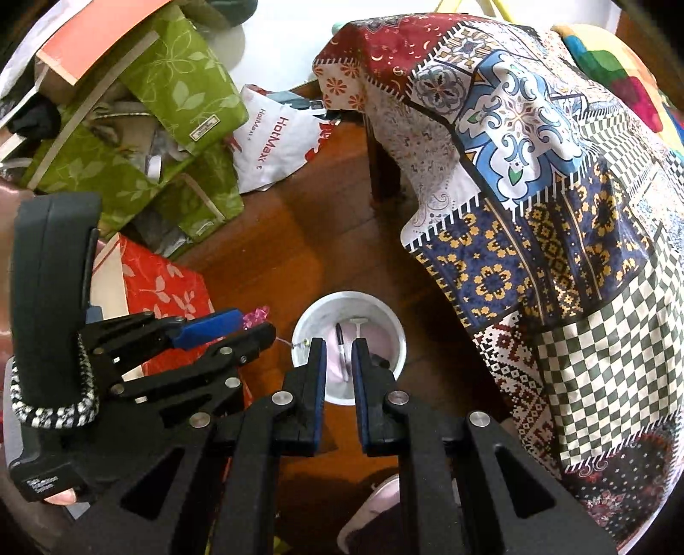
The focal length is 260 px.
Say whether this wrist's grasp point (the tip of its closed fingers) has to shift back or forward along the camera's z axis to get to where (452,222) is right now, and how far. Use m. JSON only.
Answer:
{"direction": "forward", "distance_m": 0.096}

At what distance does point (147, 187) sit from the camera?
0.410 m

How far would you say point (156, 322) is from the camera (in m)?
0.141

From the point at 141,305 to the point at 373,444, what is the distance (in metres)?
0.491

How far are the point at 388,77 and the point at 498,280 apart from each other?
26.3 cm

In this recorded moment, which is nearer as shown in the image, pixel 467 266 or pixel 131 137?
pixel 467 266

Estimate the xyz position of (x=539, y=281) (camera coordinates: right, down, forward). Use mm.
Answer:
(203, -1, 203)

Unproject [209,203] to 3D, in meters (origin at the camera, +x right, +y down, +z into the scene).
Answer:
(-0.341, -0.216, 0.640)

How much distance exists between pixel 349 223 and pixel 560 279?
55.1 centimetres

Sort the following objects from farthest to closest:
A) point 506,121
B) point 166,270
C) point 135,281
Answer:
point 166,270 > point 135,281 > point 506,121

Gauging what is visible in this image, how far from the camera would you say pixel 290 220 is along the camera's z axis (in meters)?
0.715

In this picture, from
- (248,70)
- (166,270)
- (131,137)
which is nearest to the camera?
(131,137)

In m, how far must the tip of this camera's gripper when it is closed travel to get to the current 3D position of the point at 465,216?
0.177

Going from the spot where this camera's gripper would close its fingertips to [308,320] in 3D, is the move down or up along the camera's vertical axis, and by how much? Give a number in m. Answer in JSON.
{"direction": "down", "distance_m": 0.030}

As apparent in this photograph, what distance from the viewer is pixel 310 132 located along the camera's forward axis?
0.675m

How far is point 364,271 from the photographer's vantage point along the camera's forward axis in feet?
2.104

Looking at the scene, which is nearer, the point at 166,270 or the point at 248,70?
the point at 166,270

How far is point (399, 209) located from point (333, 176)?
0.723 feet

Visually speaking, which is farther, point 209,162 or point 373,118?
point 209,162

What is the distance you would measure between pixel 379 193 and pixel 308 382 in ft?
2.041

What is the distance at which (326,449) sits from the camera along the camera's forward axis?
0.541 m

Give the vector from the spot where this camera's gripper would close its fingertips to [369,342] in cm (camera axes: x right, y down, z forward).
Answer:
(7.3, 9.2, 41.9)

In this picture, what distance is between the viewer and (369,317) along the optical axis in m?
0.530

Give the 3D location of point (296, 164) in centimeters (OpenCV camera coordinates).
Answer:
(-11.4, -35.7, 73.7)

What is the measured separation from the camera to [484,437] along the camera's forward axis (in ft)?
0.176

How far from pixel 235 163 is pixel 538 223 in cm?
76.1

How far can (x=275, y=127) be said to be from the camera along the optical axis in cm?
61.0
